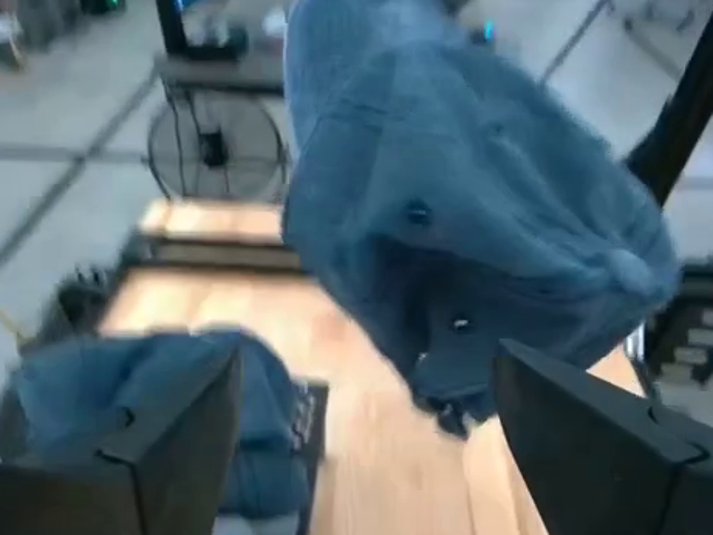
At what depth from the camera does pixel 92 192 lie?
2418mm

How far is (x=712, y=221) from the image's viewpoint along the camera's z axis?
2328 mm

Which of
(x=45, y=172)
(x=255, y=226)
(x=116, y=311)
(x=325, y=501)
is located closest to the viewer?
(x=325, y=501)

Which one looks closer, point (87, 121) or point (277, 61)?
point (277, 61)

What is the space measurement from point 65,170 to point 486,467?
2.721 metres

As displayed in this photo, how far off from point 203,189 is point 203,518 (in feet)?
6.995

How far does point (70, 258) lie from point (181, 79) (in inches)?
53.59

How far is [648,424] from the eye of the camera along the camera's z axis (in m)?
0.071

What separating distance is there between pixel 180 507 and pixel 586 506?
6.1cm

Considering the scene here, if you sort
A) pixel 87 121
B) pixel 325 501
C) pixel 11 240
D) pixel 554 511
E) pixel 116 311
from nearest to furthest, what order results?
pixel 554 511, pixel 325 501, pixel 116 311, pixel 11 240, pixel 87 121

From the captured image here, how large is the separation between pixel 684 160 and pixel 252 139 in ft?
5.698

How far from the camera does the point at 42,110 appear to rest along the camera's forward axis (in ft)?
10.018

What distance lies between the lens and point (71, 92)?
3.251 m

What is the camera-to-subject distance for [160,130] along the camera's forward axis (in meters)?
1.982

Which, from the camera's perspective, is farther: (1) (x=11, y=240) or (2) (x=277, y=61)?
(1) (x=11, y=240)

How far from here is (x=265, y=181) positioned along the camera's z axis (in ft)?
7.214

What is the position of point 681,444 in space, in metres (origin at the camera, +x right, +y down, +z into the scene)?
(0.040, 0.022, 0.065)

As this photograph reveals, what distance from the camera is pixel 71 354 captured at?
12.60 inches

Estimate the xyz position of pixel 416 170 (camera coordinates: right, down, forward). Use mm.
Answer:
(20, -32, 170)

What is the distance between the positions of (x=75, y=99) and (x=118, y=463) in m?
3.795

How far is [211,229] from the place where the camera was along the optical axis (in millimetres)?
836

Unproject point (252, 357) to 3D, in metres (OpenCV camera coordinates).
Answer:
(-0.065, 0.057, 0.310)

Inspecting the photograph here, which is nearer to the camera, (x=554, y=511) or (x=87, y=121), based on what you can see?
(x=554, y=511)
